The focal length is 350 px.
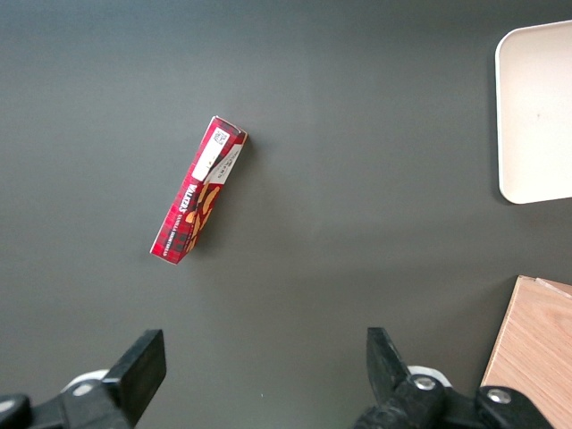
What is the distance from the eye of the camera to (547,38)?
1.722 feet

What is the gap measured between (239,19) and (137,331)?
542mm

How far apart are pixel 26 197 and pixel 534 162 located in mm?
836

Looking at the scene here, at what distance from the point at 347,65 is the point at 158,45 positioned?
291 mm

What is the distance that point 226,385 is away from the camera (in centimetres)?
62.8

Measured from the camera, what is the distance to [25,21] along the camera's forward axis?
0.522 m

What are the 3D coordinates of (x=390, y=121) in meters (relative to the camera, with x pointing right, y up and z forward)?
(0.162, 0.155, 0.550)

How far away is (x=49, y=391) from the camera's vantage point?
2.033 feet

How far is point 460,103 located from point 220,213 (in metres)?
0.424

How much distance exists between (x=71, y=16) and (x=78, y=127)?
16.2 cm

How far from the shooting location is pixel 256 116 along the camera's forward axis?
547mm

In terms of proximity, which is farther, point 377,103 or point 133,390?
point 377,103

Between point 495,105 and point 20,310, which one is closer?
point 495,105

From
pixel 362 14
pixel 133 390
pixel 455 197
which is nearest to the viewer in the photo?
pixel 133 390

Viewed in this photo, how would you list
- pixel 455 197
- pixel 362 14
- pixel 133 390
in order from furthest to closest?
pixel 455 197 > pixel 362 14 > pixel 133 390

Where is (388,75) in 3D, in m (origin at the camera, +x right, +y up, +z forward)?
(0.156, 0.224, 0.538)

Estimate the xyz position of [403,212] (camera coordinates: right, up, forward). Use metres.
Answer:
(0.191, 0.012, 0.575)

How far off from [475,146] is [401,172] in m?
0.123

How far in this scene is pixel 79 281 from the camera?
591mm

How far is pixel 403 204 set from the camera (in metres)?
0.573

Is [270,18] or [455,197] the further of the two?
[455,197]

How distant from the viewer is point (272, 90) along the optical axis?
0.541 metres

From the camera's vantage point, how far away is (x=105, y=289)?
59.4 cm
